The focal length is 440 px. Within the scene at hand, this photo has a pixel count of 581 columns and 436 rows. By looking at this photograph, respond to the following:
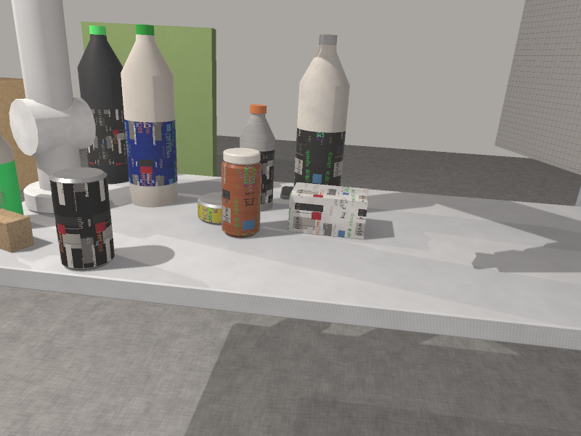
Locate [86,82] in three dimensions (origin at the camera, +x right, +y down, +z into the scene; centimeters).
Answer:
(-40.2, -26.7, 85.8)

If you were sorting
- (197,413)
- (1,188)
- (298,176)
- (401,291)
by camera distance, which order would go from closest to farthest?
(401,291) < (1,188) < (298,176) < (197,413)

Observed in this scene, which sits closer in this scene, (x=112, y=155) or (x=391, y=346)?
(x=112, y=155)

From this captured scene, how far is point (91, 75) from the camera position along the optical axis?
851 mm

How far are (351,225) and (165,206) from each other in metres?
0.35

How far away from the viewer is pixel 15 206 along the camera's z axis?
673mm

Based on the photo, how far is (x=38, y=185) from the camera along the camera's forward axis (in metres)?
0.78

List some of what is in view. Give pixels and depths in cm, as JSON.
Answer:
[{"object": "bottle", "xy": [322, 118], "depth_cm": 73.9}, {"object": "box", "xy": [327, 210], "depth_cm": 70.3}, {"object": "can", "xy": [82, 217], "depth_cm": 53.7}]

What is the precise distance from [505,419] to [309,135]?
40.21 inches

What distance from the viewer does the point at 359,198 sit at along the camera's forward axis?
69.9 centimetres

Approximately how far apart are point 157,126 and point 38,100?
186 millimetres

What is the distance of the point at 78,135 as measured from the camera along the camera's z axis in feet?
2.45

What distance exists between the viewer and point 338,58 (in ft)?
2.42

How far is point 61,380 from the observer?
1.28m

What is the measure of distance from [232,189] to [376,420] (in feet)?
2.84

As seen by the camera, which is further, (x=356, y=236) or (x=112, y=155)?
(x=112, y=155)

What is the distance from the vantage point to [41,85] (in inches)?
27.32

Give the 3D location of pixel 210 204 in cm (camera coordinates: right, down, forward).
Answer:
(-13.4, -2.2, 73.0)
